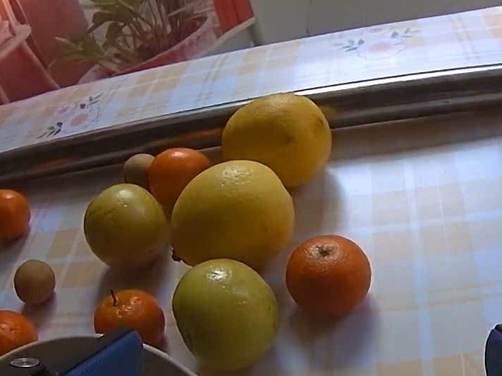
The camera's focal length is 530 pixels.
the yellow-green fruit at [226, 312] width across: 0.043 m.
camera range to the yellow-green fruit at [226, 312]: 0.208 m.
